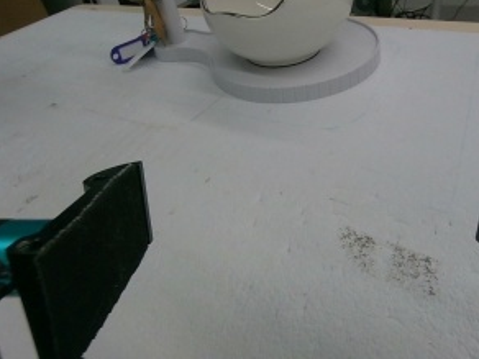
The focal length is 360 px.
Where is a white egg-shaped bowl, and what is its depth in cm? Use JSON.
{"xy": [266, 35], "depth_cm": 27.8}
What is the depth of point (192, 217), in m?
0.22
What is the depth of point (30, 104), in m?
0.36
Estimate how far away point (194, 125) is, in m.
0.29
